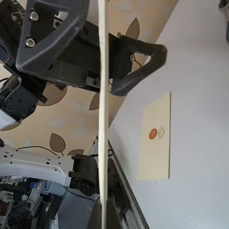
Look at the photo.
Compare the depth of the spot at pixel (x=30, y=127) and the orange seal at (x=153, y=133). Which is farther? Comparing the orange seal at (x=153, y=133) and the spot at pixel (x=30, y=127), the more distant object is the spot at pixel (x=30, y=127).
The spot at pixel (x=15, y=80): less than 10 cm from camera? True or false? False
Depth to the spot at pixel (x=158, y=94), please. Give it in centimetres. Looking through the camera, the spot at pixel (x=158, y=94) is about 52.1 cm away.
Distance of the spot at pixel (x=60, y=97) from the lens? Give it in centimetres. The estimated depth of the spot at pixel (x=60, y=97) from the camera is 71.0 cm.
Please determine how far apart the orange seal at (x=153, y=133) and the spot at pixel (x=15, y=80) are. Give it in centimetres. The distance from the orange seal at (x=153, y=133) to the spot at pixel (x=15, y=80) is 35.3 cm.
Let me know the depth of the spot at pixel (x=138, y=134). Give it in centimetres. Looking through the camera, the spot at pixel (x=138, y=134) is about 53.2 cm away.
